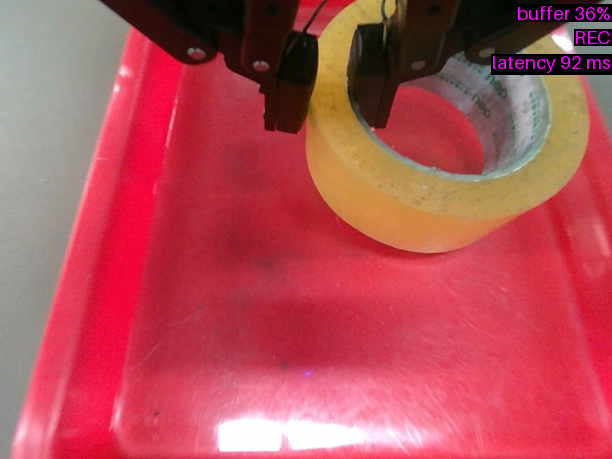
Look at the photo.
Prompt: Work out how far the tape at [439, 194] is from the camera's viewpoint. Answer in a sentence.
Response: Looking through the camera, the tape at [439, 194] is about 12.5 cm away.

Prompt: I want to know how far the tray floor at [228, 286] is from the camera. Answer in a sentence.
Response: From where the picture was taken, the tray floor at [228, 286] is about 18.6 cm away.

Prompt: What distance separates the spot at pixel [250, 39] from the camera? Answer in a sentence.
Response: Looking through the camera, the spot at pixel [250, 39] is about 9.2 cm away.

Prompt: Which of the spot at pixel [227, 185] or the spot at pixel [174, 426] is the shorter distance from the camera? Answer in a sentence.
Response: Comparing how far the spot at pixel [227, 185] and the spot at pixel [174, 426] are from the camera, the nearer is the spot at pixel [174, 426].

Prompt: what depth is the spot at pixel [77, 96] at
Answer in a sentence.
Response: The distance between the lens and the spot at pixel [77, 96] is 24.0 cm.

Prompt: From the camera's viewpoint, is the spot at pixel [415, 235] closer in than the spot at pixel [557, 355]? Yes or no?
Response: Yes.

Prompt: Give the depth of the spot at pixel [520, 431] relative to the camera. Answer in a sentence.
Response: The spot at pixel [520, 431] has a depth from the camera of 16.0 cm.

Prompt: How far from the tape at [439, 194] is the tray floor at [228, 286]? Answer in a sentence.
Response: The distance separating the tray floor at [228, 286] and the tape at [439, 194] is roughly 11.1 cm.

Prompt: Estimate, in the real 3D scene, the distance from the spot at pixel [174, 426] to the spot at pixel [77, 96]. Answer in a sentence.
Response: Measured in 3D, the distance from the spot at pixel [174, 426] to the spot at pixel [77, 96] is 21.1 cm.

